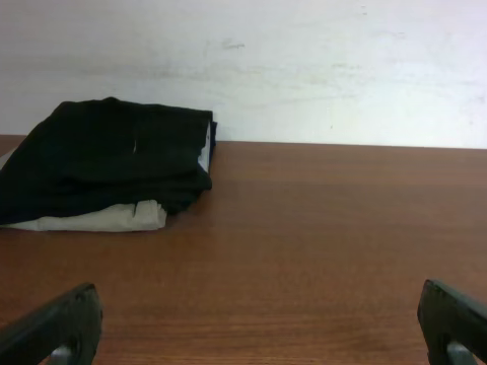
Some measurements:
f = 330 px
To be level with the white fabric @ (x=123, y=217), the gripper must still advance 244 millimetres.
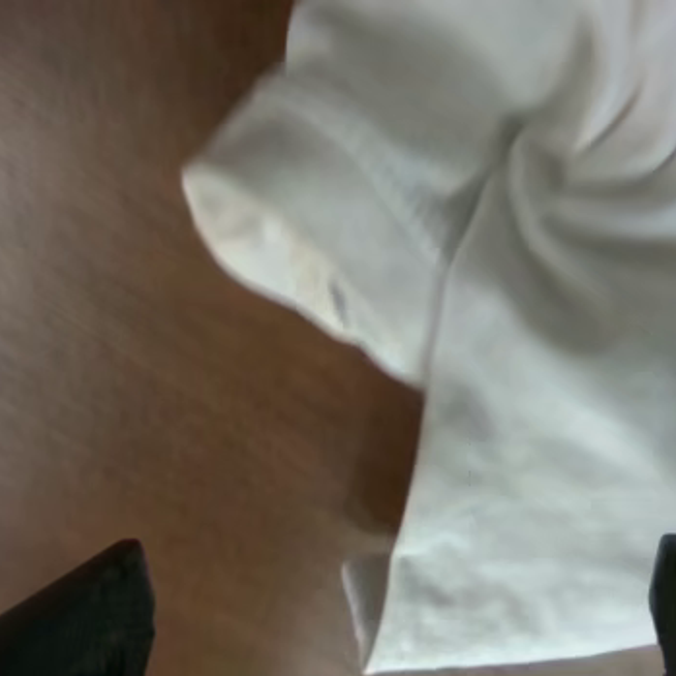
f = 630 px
To be level with the white cloth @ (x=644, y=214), the gripper must still advance 58 millimetres.
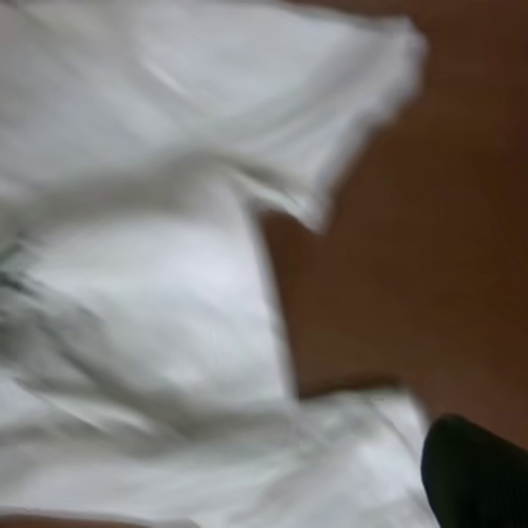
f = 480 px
To be level with the white fabric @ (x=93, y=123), the gripper must still advance 288 millimetres.
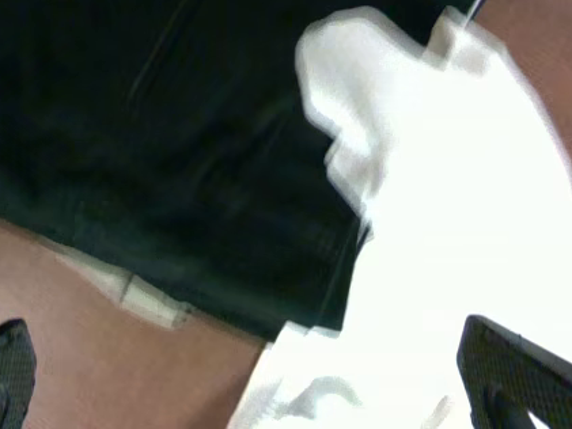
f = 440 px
To be level with the white cloth @ (x=491, y=246), the gripper must still advance 100 millimetres.
